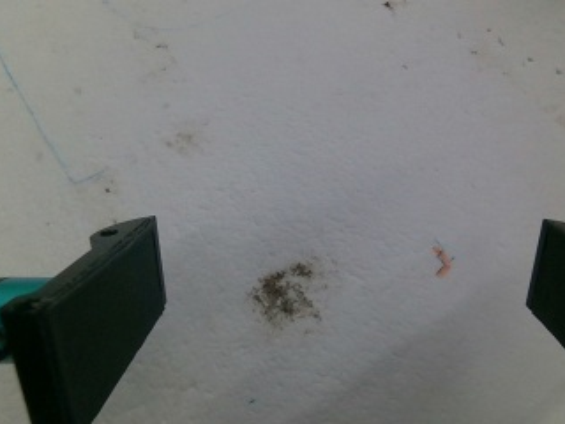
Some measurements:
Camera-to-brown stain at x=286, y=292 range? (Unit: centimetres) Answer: About 12.7 centimetres.
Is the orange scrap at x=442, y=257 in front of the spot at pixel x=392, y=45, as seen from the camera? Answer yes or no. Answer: Yes.
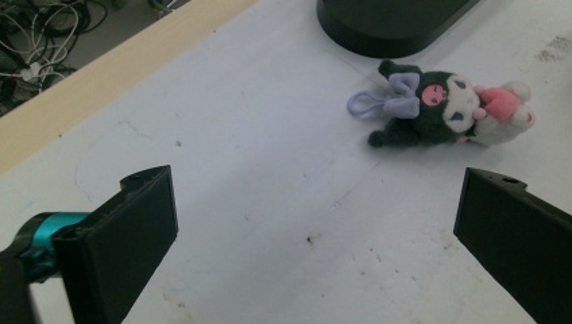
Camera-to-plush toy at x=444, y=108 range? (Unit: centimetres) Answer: About 24.1 centimetres.
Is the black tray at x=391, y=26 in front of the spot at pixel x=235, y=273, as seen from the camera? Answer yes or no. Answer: No.
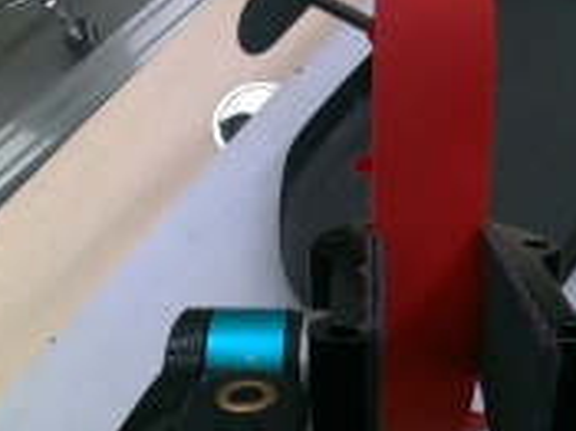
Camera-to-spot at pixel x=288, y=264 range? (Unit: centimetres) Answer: About 36.8 centimetres.
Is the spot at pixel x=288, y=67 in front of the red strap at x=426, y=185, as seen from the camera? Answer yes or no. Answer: No.
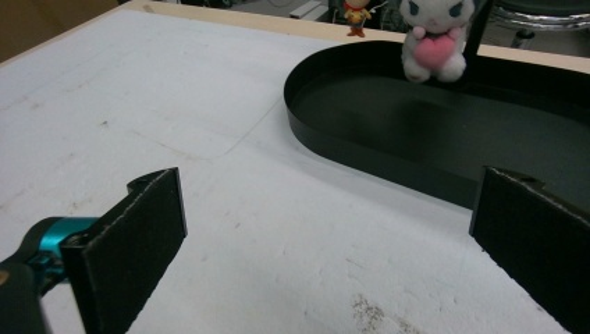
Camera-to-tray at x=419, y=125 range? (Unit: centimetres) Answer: About 27.4 centimetres.
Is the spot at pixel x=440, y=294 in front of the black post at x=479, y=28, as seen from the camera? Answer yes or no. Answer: Yes.
